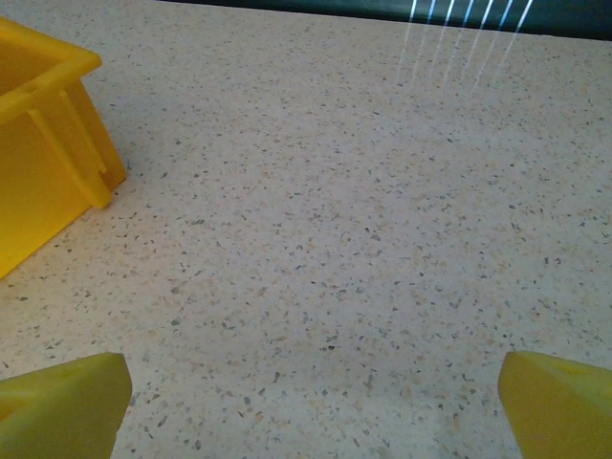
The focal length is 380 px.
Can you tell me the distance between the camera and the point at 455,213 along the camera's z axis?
22.4 cm

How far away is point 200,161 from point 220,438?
0.542 ft

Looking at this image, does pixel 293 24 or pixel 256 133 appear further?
pixel 293 24

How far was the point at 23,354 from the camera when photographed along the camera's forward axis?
0.547 ft

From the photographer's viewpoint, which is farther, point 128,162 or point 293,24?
point 293,24

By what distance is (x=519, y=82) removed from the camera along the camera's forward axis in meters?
0.314

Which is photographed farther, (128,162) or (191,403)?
(128,162)

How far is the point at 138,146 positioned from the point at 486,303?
23.4 cm

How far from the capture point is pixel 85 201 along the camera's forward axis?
211mm

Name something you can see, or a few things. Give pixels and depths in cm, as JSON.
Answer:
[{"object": "yellow-orange bin", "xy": [38, 191], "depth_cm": 18.2}]

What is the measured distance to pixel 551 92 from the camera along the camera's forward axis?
0.306 m

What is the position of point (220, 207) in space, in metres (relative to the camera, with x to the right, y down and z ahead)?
(-0.051, -0.015, 0.221)

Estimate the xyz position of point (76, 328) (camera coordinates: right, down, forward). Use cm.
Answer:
(-10.9, 4.5, 17.5)

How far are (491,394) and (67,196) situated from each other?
0.230 m

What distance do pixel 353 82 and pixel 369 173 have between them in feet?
0.348

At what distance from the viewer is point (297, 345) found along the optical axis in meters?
0.173

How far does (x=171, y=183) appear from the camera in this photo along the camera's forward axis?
0.763 ft

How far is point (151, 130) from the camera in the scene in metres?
0.263
